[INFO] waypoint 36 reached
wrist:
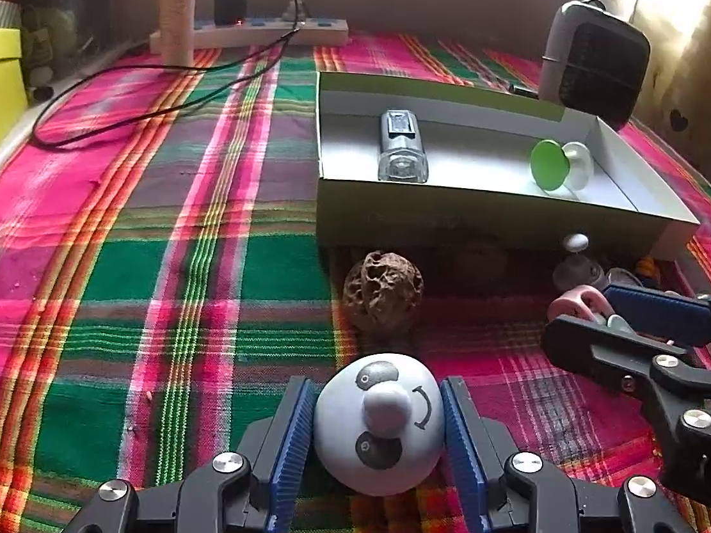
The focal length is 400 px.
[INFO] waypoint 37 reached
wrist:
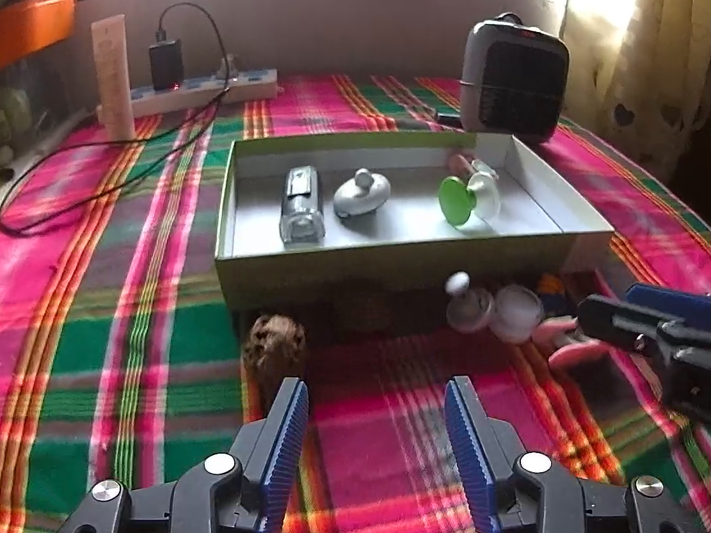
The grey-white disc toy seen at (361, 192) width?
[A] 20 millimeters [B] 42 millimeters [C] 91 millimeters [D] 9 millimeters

[B] 42 millimeters

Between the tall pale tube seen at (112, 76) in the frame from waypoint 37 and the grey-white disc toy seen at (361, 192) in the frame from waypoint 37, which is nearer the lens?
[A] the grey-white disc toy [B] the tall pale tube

[A] the grey-white disc toy

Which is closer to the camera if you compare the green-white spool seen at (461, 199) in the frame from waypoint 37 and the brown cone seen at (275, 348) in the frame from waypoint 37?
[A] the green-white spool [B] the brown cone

[B] the brown cone

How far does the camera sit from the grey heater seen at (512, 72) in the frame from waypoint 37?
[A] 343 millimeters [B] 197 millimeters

[A] 343 millimeters

